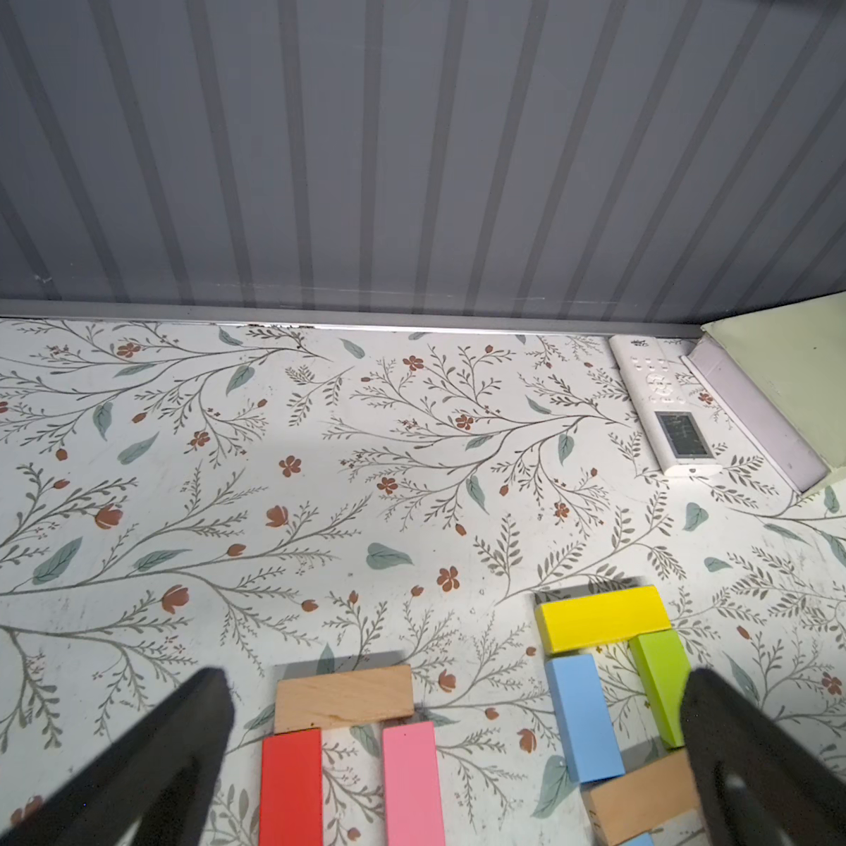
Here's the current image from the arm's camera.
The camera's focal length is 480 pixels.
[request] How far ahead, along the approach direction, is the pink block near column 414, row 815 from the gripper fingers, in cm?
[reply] 6.8 cm
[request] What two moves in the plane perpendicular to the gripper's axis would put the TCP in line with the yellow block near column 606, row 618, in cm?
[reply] Right: 10.3 cm, then down: 16.7 cm
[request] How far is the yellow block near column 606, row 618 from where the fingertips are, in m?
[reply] 0.258 m
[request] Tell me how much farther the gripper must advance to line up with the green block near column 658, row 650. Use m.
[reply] 0.153 m
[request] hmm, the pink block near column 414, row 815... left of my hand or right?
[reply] Left
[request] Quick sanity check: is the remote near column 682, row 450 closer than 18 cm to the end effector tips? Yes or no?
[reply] No
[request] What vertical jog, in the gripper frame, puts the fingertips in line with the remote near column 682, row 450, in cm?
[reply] Down: 12.2 cm
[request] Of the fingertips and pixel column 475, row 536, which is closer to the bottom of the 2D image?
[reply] The fingertips
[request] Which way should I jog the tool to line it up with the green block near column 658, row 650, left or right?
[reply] Right
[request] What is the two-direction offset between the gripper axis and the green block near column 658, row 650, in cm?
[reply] Right: 13.5 cm, then down: 17.9 cm
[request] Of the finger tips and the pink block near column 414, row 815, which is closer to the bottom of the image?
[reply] The pink block near column 414, row 815
